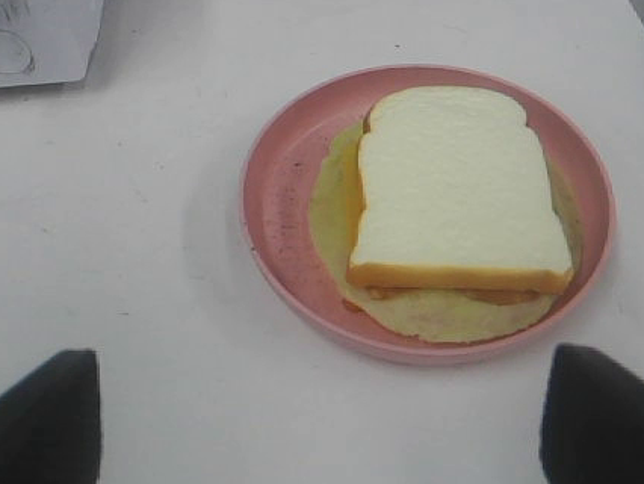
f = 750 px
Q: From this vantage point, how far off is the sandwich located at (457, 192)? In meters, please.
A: 0.393
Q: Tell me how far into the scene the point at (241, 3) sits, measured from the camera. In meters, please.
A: 0.583
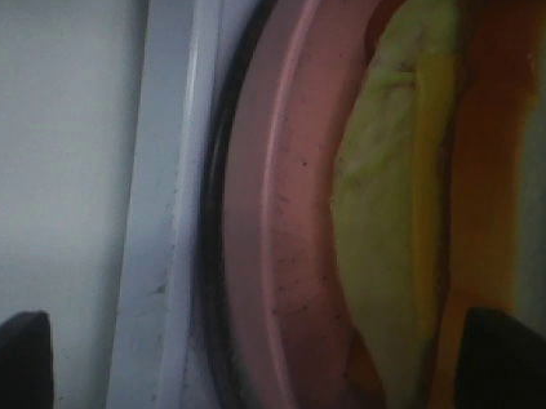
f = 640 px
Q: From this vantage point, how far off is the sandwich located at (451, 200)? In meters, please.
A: 0.190
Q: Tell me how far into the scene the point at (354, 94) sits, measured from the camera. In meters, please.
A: 0.192
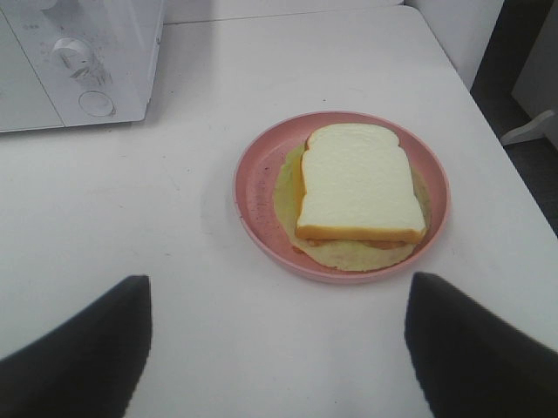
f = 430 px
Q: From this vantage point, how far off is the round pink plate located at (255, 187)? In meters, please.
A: 0.448
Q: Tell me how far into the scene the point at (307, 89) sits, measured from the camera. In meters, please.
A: 0.568
